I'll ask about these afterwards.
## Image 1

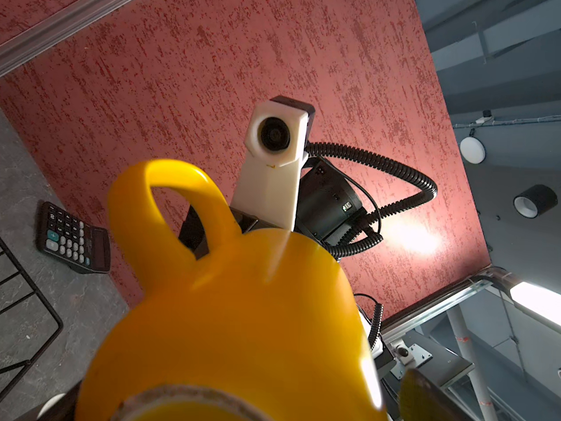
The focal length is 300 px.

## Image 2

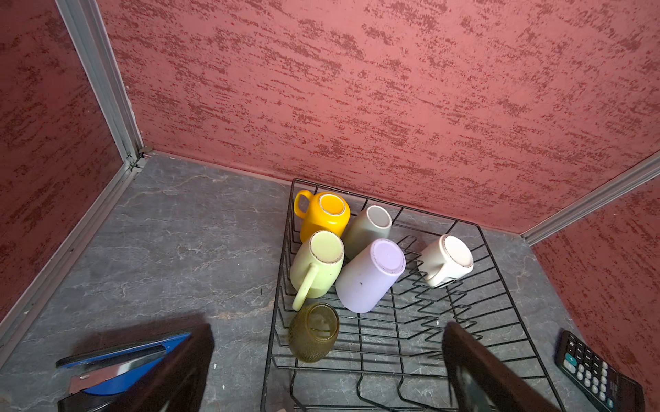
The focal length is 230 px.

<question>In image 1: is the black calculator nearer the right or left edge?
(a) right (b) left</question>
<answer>b</answer>
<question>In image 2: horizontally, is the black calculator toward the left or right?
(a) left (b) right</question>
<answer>b</answer>
